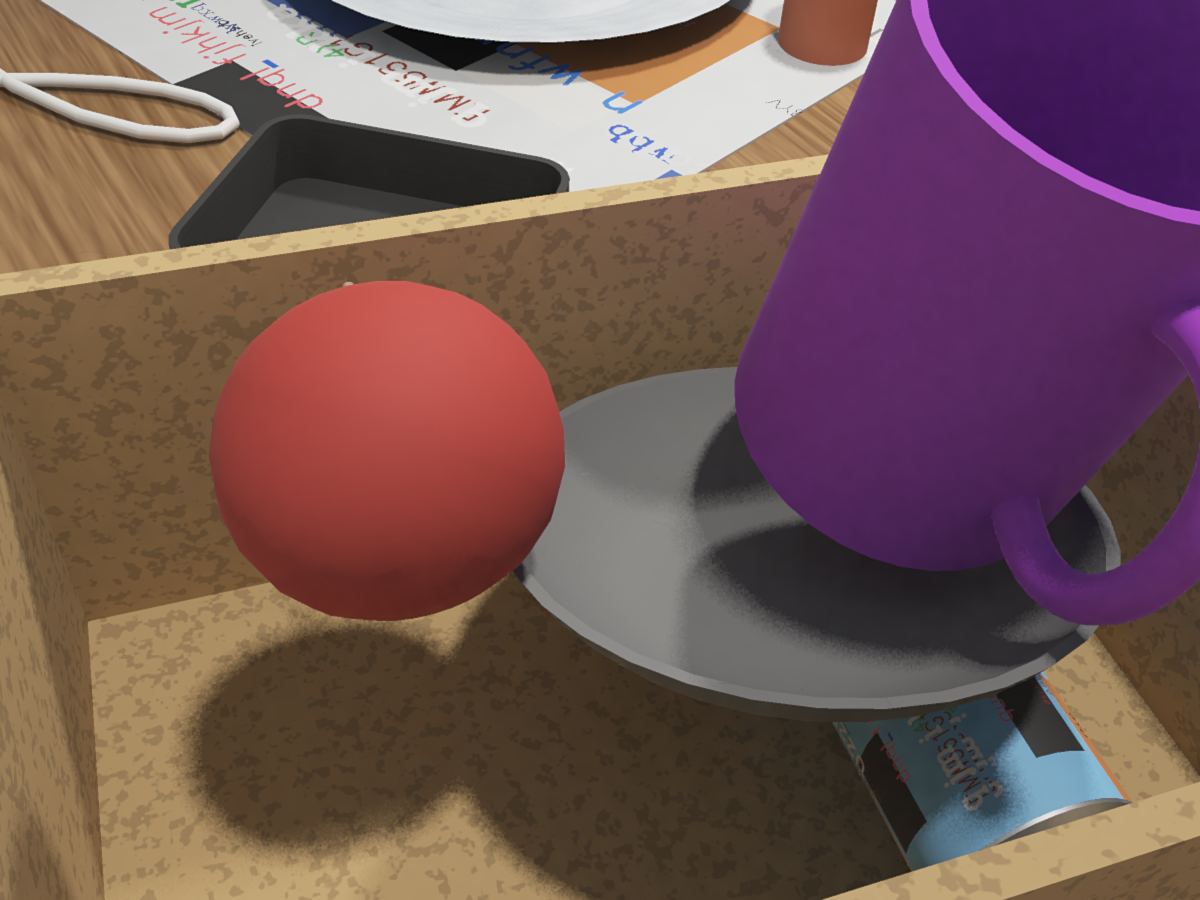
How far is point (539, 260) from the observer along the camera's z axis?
1.066ft

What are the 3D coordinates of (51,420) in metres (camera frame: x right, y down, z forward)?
(-0.135, -0.007, 0.311)

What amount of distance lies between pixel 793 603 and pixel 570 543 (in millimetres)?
55

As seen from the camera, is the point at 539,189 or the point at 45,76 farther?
the point at 45,76

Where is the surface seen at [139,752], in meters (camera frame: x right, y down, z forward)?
(-0.122, 0.080, 0.334)

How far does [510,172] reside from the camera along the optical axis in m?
0.500

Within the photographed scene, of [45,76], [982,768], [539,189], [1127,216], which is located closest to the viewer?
[1127,216]

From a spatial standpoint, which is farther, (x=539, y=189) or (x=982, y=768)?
(x=539, y=189)

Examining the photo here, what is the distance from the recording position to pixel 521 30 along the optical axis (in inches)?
23.78

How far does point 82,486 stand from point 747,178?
0.192m

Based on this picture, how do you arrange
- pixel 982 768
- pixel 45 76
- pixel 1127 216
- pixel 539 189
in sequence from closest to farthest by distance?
pixel 1127 216, pixel 982 768, pixel 539 189, pixel 45 76

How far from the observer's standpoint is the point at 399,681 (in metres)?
0.354

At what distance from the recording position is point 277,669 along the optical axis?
35.5 cm

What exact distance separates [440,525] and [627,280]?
0.131m

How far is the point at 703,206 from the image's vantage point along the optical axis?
1.082 feet

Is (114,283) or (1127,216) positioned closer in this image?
(1127,216)

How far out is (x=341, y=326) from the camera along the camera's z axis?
231 mm

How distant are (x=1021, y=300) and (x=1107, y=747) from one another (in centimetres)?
18.8

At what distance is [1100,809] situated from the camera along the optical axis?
0.279 meters

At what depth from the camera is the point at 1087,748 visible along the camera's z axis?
29.4 centimetres

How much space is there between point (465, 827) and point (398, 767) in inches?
1.00

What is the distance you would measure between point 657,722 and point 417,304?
16.0cm

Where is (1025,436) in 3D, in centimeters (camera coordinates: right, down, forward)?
(8.1, -0.3, 24.0)
